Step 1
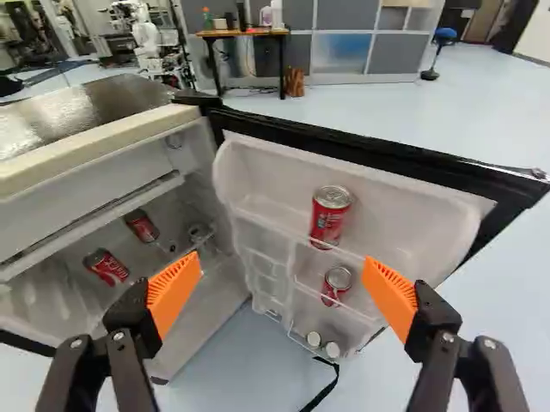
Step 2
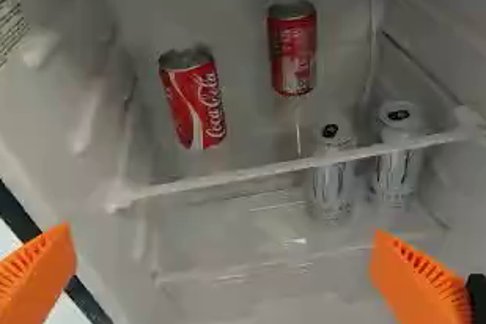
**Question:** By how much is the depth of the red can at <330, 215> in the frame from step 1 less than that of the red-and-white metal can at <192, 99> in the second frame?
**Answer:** 81 millimeters.

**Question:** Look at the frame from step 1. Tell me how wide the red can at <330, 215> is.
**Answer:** 48 millimeters.

